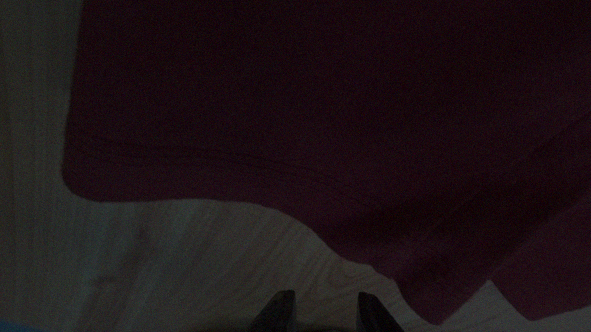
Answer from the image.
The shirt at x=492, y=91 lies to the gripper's right.
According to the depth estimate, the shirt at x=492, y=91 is 11.8 centimeters from the camera.
